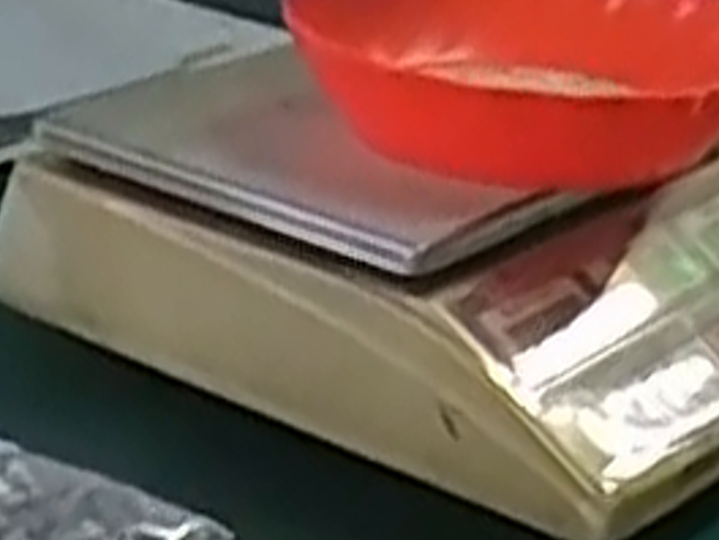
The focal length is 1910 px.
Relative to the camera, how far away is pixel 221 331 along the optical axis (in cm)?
77.1

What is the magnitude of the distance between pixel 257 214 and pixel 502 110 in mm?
104

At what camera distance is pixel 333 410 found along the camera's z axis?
0.747 meters

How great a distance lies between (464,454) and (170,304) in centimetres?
15.1

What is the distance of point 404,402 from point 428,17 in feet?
0.858

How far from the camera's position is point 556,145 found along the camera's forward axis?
0.751m

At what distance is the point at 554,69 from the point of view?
88.7 cm

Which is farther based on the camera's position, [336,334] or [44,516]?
[336,334]

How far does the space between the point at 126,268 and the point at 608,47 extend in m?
0.244

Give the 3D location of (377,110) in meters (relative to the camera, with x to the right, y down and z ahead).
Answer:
(0.007, -0.064, 0.778)

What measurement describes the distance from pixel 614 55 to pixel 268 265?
22.0 cm

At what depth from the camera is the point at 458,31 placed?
36.11 inches

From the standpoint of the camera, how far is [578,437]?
696 millimetres

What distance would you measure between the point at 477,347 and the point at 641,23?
0.760ft

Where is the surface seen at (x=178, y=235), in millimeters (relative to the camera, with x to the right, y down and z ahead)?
(-73, -14, 772)

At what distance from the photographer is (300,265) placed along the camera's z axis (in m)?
0.736

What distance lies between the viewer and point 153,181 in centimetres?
78.0

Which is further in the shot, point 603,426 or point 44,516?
point 603,426

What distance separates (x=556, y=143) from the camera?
2.460ft

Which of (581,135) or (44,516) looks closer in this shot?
(44,516)

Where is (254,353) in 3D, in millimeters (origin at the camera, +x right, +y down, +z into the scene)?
(-42, 33, 763)
